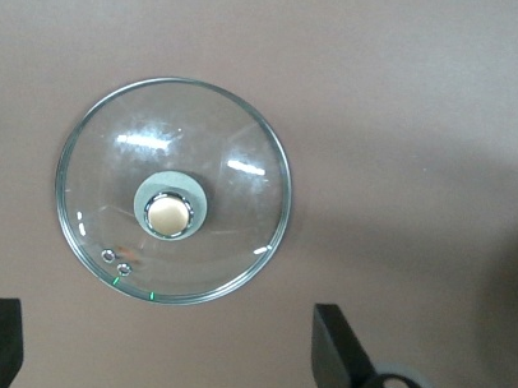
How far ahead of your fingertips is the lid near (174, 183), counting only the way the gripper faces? The remaining forward travel before the fingers are even with the lid near (174, 183) is 31cm.
